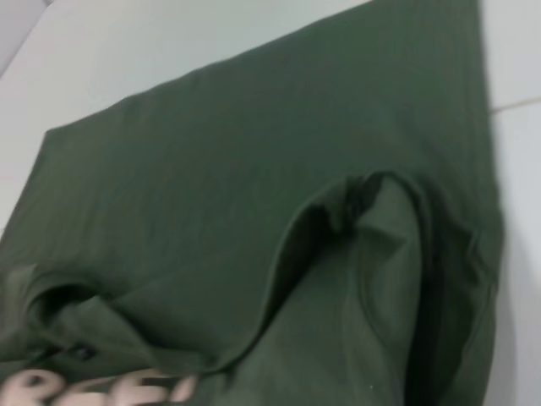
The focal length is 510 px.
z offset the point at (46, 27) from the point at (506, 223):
67.0 cm
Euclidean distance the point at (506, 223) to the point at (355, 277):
8.8 cm
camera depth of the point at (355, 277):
30.5 cm
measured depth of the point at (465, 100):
34.5 cm
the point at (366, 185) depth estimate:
33.6 cm
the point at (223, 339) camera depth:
33.4 cm
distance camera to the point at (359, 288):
29.8 cm
